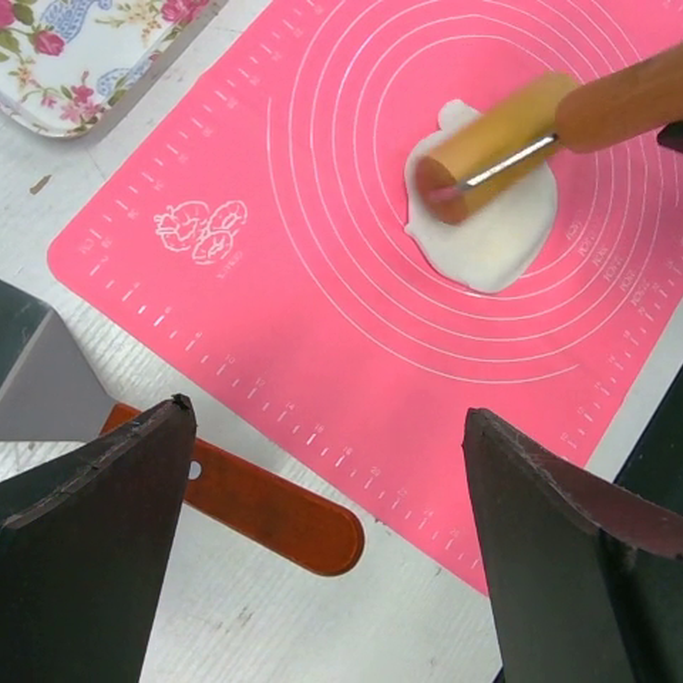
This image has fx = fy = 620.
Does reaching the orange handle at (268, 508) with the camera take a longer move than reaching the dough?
no
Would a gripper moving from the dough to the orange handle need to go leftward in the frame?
yes
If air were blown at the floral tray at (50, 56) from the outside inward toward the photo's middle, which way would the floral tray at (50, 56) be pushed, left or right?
right
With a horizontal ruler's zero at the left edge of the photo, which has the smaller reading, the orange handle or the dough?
the orange handle
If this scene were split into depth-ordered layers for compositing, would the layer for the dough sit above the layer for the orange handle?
no
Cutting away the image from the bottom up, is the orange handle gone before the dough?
yes
